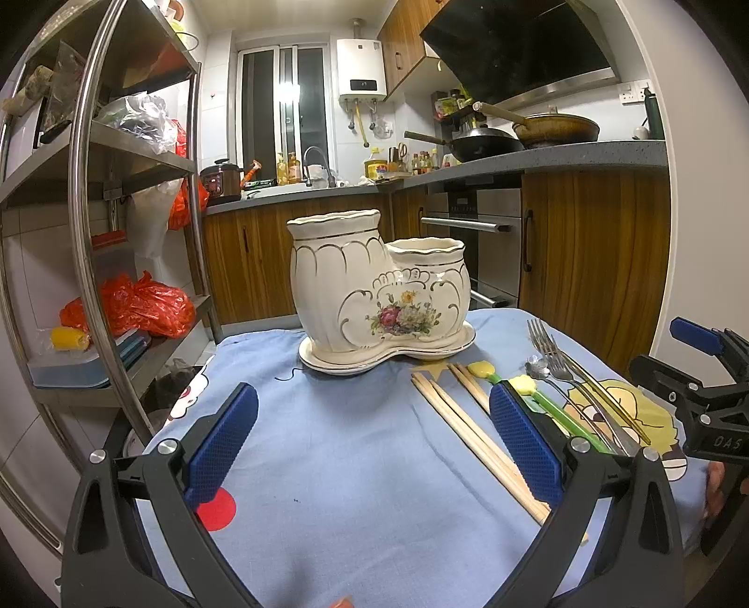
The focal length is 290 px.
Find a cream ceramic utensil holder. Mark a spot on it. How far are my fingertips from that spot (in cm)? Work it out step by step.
Where the fingertips would meet: at (370, 382), depth ≈ 13.1 cm
Cream ceramic utensil holder: at (382, 300), depth ≈ 24.3 cm
Ahead = object depth - fingertip depth = 24.3 - 13.1 = 11.2 cm
Right of the fingertips ≈ 1.0 cm
Down from the fingertips ≈ -4.1 cm
Straight-line distance = √(ahead² + right² + down²) = √(11.2² + 1.0² + (-4.1)²) = 12.0 cm
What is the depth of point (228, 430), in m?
0.08
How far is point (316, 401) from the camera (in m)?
0.23
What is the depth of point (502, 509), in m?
0.12
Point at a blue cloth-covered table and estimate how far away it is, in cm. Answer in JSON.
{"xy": [337, 445], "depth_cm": 18.4}
